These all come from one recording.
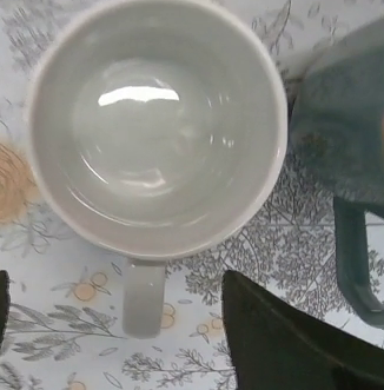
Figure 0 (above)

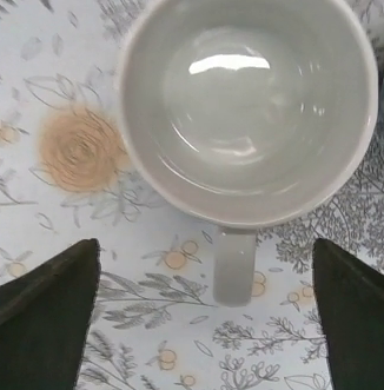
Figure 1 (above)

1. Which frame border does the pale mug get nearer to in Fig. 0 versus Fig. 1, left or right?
Left
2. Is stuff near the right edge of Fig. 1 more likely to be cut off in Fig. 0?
No
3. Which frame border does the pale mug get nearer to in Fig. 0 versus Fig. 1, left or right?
Left
